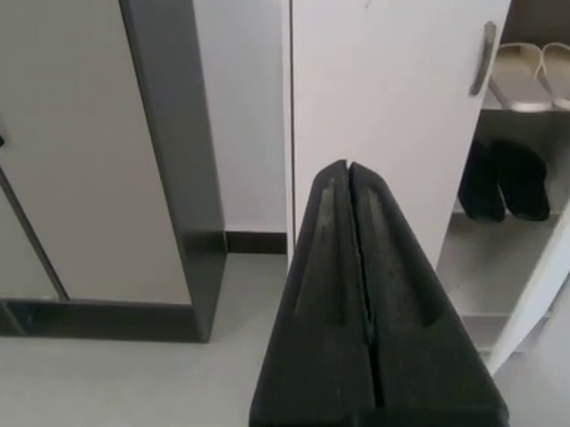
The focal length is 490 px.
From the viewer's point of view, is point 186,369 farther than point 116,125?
Yes

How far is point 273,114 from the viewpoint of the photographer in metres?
0.767

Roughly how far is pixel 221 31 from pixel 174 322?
1.533 feet

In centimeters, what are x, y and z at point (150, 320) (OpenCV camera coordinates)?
(-22.3, 17.9, 81.6)

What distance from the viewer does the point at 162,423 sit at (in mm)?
746

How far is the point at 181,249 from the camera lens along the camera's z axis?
675mm

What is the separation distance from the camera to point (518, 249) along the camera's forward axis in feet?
2.638

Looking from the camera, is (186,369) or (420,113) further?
(186,369)

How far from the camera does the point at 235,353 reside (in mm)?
819

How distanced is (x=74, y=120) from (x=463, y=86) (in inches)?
16.70

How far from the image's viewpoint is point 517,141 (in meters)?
0.734

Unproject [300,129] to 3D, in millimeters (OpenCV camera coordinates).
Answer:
(18, -93, 526)

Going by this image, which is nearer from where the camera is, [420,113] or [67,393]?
[420,113]

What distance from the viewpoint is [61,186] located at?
0.609 m

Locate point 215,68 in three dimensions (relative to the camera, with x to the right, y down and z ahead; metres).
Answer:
(-0.103, -0.218, 0.720)

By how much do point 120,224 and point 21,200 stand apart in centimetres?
12.7

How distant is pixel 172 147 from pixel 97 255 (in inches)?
8.31

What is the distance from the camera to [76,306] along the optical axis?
0.824 meters

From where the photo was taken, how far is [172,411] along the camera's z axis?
0.759 meters

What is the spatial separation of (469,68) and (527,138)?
0.350 metres

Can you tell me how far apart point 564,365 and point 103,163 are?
0.778 metres
